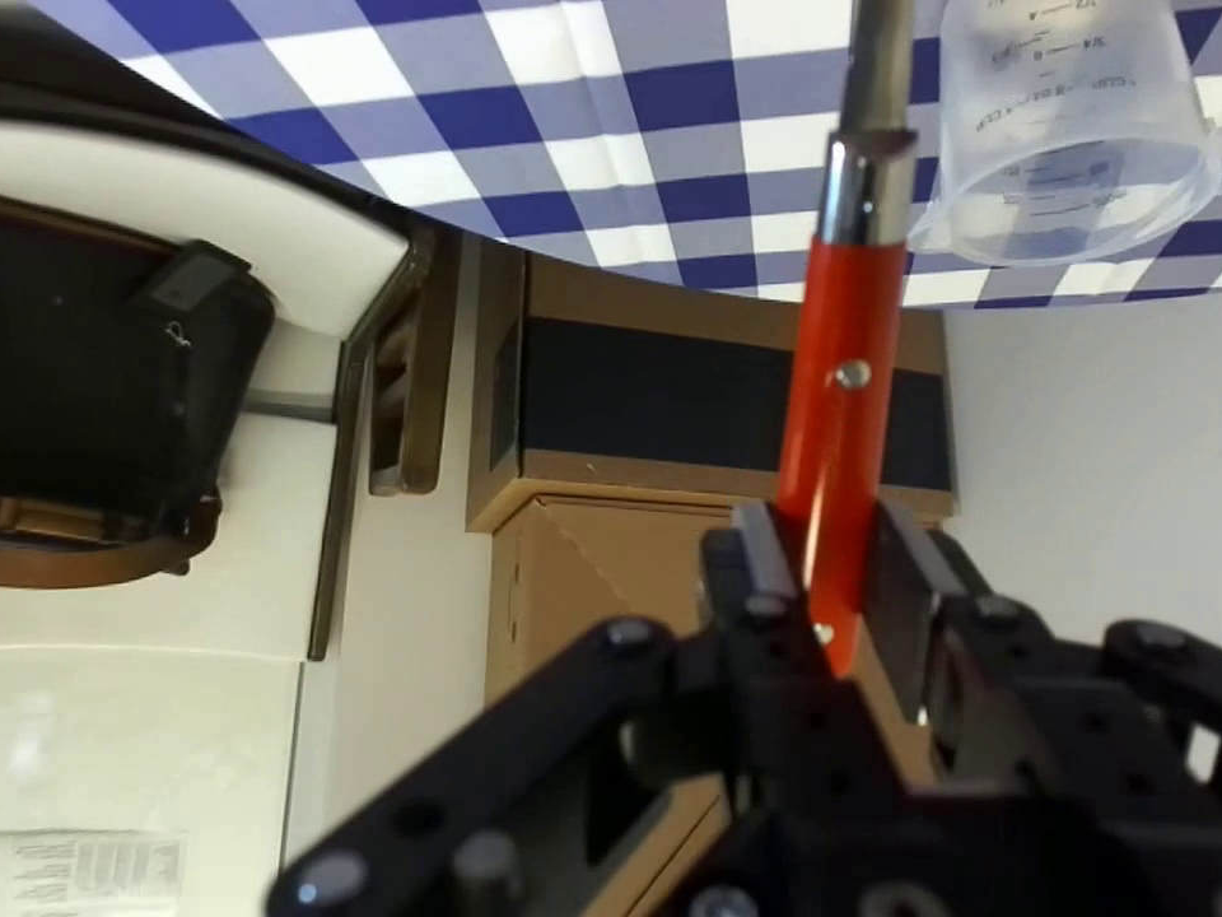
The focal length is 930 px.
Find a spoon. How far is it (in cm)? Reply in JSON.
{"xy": [847, 344], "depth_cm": 13.8}
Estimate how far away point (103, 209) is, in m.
0.785
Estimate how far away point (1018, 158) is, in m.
0.280
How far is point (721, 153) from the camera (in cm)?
42.8
